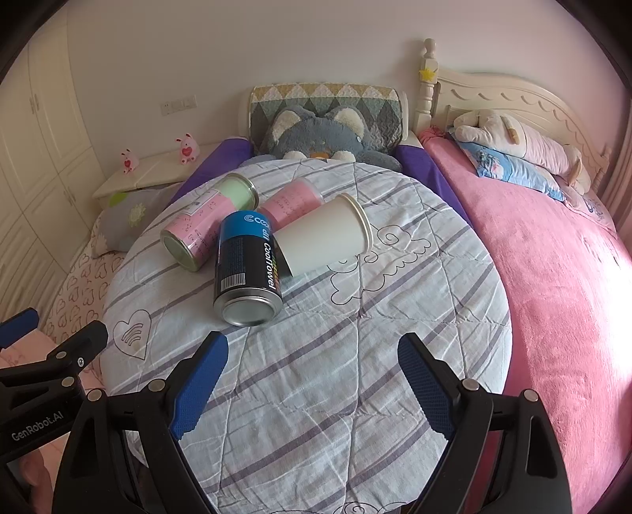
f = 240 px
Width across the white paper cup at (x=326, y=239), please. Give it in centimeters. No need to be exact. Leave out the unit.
6
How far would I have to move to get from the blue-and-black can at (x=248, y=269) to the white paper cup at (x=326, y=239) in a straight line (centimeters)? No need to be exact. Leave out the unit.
9
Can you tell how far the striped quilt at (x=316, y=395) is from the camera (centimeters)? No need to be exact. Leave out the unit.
19
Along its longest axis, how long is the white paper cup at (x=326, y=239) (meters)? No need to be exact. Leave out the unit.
0.09
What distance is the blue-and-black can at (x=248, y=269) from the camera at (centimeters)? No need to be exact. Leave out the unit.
21
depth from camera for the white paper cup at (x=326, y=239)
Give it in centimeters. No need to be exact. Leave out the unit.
25
